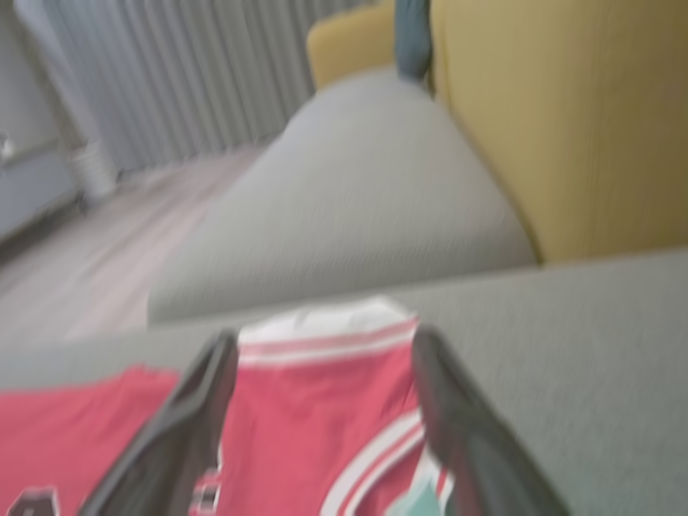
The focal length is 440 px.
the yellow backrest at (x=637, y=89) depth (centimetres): 41
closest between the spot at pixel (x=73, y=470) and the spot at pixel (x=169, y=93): spot at pixel (x=73, y=470)
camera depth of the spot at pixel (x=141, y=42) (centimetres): 357
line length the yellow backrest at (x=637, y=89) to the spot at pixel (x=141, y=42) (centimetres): 399
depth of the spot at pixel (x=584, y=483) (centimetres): 19
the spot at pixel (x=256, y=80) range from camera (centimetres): 365
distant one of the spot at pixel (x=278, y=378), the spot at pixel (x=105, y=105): spot at pixel (x=105, y=105)
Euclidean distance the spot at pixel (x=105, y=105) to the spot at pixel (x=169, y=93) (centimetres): 61
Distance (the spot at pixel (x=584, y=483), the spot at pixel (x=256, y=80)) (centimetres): 386
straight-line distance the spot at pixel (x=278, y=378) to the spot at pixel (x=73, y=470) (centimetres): 15
